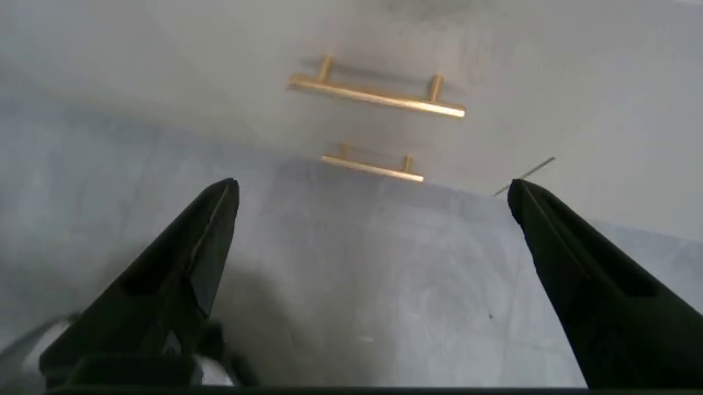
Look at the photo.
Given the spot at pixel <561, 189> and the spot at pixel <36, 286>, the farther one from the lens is the spot at pixel <36, 286>.
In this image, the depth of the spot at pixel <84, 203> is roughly 73 cm.
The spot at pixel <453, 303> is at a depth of 64 cm.
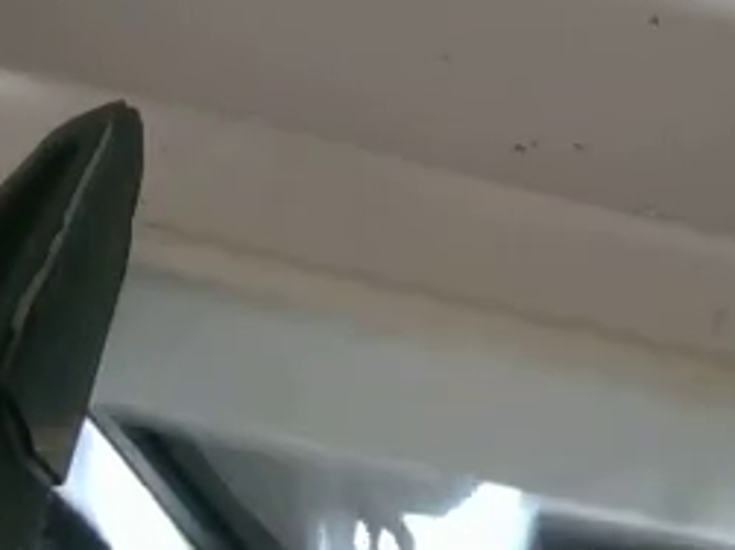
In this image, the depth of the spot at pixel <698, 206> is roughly 28 cm.
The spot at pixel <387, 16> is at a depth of 28 cm.
